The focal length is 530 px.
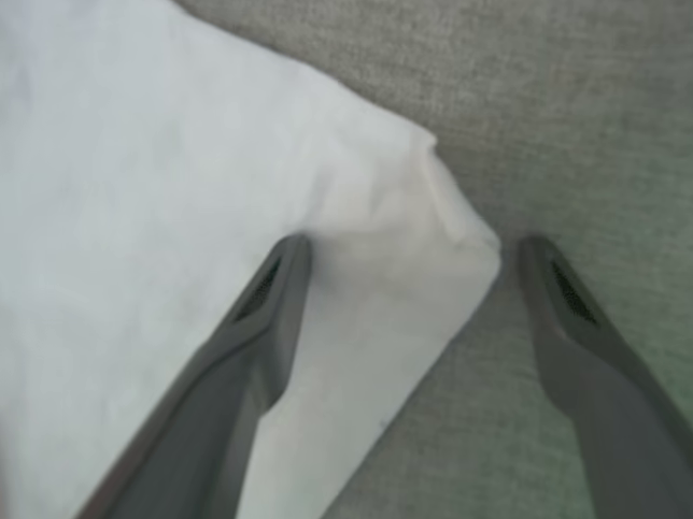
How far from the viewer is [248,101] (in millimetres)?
94

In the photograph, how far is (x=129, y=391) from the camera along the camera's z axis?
11.5cm

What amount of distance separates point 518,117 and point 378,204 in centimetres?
2.8

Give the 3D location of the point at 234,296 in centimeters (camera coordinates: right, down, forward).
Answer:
(-2.1, 0.7, 10.4)

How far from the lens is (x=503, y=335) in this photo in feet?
0.300

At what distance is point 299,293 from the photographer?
9.4 cm

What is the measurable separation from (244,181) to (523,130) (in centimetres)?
5.0

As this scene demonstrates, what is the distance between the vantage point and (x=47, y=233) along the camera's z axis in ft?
0.365

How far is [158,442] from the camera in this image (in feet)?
0.226

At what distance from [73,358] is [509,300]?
0.296 ft

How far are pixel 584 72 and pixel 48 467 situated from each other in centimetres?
13.9

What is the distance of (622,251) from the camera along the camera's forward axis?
0.082 metres

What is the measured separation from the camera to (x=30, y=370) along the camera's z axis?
12.1cm

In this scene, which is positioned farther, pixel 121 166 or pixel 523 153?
pixel 121 166

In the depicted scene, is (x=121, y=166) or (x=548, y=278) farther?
(x=121, y=166)

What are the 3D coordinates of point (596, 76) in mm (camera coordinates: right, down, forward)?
(40, -29, 78)

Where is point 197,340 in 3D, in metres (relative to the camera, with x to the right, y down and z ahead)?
(-0.029, 0.016, 0.108)

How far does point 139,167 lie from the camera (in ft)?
0.337

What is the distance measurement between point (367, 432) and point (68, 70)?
0.090 m
